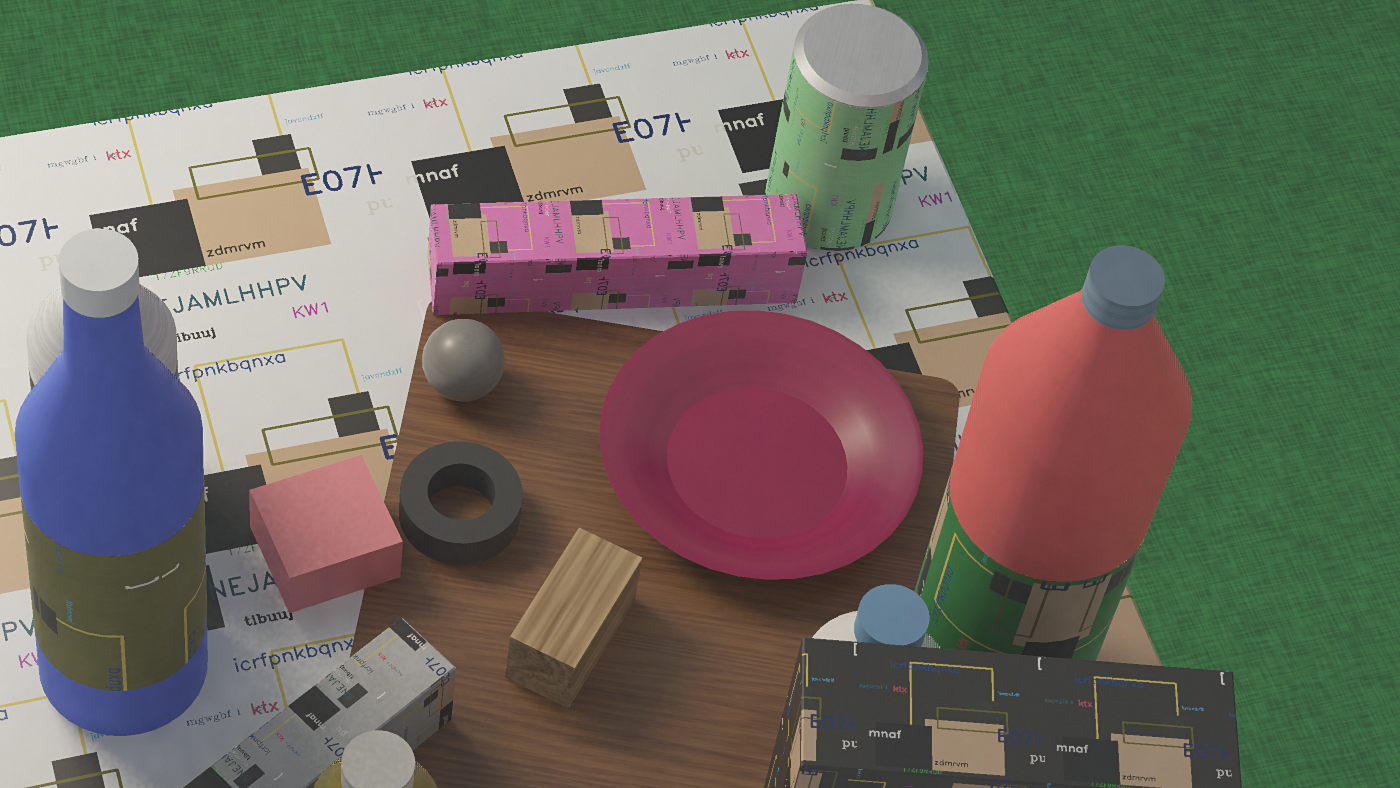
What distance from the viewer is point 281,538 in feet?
5.028

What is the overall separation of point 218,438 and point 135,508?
0.245m

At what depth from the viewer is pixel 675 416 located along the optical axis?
1627 mm

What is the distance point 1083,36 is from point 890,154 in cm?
134.1

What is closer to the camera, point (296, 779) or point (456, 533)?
point (296, 779)

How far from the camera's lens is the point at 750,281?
65.41 inches

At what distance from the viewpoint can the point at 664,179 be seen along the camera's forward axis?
1719mm

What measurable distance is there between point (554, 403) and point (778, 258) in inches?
5.20

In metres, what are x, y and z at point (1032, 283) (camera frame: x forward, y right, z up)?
(2.782, 0.276, 0.092)

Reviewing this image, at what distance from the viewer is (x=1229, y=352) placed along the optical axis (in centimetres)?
276.3

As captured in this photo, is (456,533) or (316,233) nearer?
(456,533)

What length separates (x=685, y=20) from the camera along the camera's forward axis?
290.9 cm

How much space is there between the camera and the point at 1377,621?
8.608 feet

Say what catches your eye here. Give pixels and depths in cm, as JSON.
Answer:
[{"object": "block", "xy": [573, 617], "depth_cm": 151.8}, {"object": "plate", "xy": [761, 444], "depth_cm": 162.4}]

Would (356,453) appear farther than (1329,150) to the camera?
No

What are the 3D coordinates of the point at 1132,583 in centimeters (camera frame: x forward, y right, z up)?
(262.0, 33.8, -14.8)

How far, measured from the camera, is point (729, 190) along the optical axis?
1.720m

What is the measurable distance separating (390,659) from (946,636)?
24.6 cm
